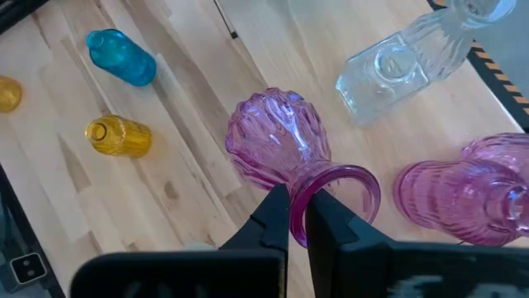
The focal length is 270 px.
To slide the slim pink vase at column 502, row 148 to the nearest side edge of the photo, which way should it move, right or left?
Right.

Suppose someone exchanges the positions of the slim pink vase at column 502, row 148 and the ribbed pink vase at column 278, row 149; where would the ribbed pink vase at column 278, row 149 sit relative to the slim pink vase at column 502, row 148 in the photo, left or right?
Right.

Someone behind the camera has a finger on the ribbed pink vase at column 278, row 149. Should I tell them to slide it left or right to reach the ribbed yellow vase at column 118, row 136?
Left.

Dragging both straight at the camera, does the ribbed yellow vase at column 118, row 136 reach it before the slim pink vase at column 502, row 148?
No.

